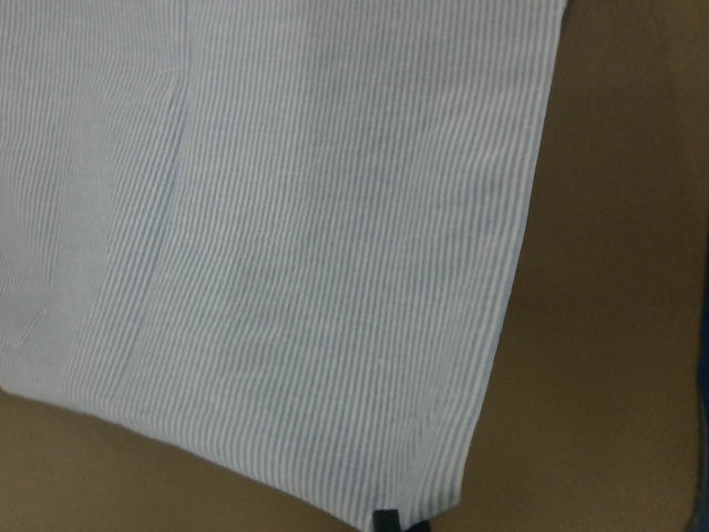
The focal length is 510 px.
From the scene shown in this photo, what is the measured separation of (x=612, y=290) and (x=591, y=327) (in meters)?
0.016

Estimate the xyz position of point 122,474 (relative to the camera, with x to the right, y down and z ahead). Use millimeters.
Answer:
(-118, 106, 258)

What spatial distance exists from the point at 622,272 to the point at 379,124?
10.9cm

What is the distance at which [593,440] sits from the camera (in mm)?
200

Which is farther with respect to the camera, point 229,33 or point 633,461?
point 229,33

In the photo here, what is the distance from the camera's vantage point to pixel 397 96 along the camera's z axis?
0.680 feet

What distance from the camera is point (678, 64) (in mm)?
179

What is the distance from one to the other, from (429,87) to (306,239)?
0.262 ft

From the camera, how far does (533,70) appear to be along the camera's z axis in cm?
19.4

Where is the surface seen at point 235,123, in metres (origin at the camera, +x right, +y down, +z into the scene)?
(-0.052, -0.061, 0.223)

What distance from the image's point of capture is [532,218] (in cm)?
19.8

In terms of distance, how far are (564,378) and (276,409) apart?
0.119 m

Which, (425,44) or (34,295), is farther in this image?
(34,295)

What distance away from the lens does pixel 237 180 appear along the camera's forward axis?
0.224 meters

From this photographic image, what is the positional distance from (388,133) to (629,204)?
9.5 centimetres

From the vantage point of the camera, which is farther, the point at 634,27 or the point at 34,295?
the point at 34,295

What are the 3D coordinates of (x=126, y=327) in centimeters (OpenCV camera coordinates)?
(-10.8, 3.0, 24.1)

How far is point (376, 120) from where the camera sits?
21.0cm

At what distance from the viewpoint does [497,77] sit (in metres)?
0.199

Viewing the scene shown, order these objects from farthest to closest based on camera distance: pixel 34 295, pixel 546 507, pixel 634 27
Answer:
pixel 34 295 > pixel 546 507 > pixel 634 27

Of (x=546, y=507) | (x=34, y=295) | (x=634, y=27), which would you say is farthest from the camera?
(x=34, y=295)

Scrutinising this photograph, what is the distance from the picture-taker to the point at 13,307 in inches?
10.57

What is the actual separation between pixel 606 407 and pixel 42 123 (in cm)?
28.6
